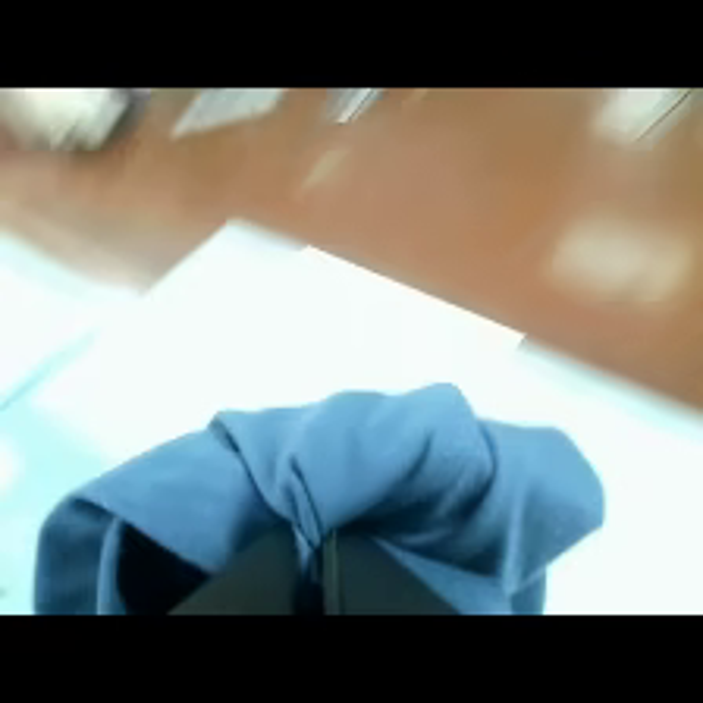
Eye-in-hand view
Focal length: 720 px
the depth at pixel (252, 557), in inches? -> 6.3 inches.
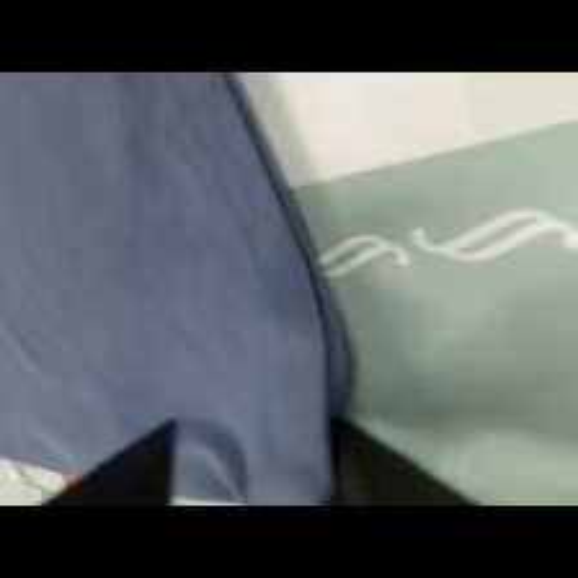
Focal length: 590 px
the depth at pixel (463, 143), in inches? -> 4.5 inches.
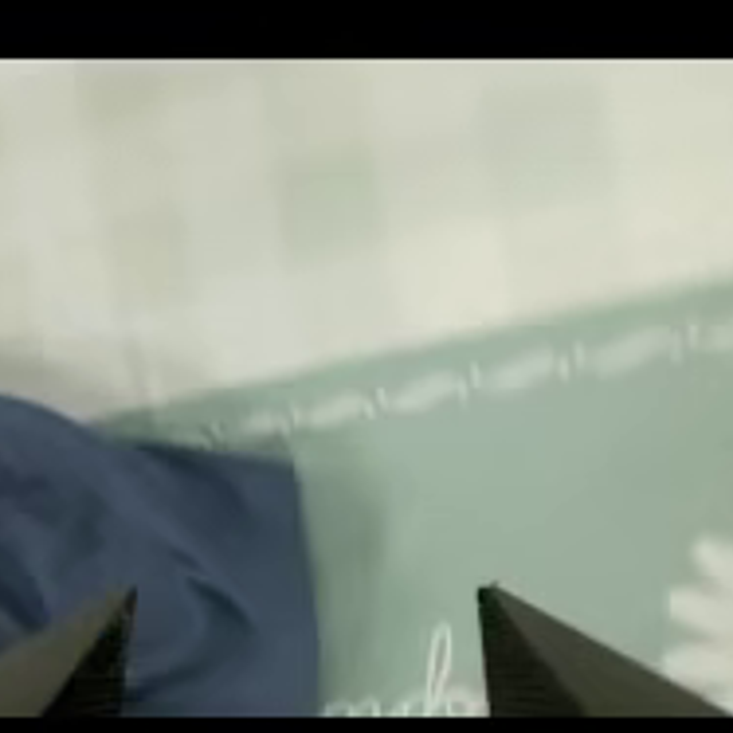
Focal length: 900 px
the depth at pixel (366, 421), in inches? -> 13.7 inches.
